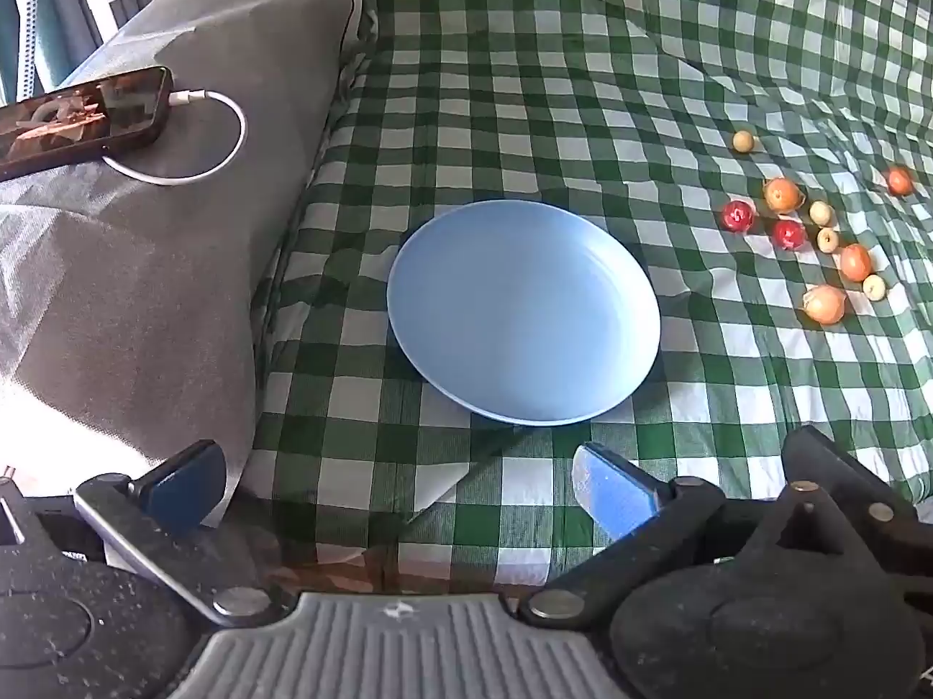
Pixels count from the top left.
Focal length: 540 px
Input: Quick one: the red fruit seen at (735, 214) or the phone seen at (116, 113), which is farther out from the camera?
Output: Probably the red fruit.
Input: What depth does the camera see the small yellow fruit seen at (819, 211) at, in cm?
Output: Its depth is about 43.4 cm.
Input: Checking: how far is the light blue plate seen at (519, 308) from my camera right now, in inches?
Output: Depth: 15.1 in.
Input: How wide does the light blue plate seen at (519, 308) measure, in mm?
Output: Around 195 mm across.
